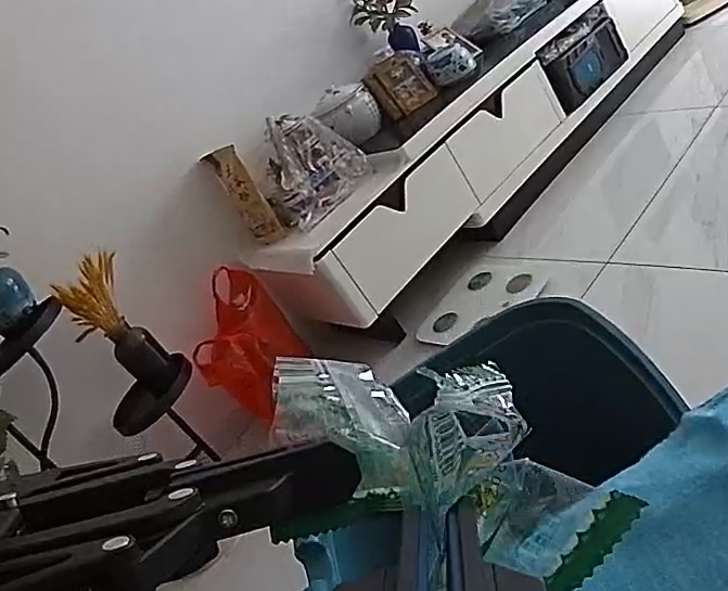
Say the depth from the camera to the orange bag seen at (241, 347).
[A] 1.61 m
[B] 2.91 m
[A]
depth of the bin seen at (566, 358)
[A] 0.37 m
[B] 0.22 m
[A]
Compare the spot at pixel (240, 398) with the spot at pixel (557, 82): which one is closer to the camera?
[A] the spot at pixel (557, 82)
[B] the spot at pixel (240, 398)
[B]
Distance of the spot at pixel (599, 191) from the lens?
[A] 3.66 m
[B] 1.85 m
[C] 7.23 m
[B]
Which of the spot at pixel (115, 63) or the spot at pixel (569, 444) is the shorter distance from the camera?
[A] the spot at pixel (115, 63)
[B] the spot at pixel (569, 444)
[B]
